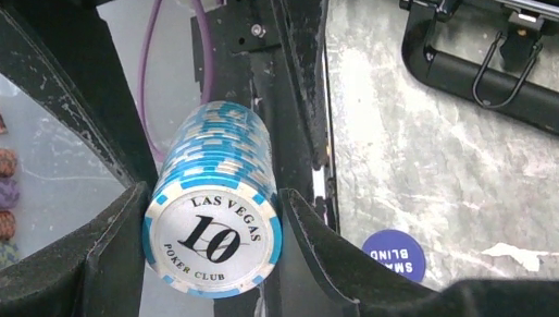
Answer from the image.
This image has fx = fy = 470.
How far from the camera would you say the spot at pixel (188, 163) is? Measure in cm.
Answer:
13.4 centimeters.
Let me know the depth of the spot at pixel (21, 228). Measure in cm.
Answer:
58.3 centimeters.
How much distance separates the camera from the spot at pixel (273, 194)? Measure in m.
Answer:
0.139 meters.
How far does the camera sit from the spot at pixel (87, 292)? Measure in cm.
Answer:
8.2 centimeters.
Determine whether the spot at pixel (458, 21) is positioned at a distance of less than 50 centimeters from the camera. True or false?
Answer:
True.
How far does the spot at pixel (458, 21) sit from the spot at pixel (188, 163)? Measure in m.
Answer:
0.284 meters.
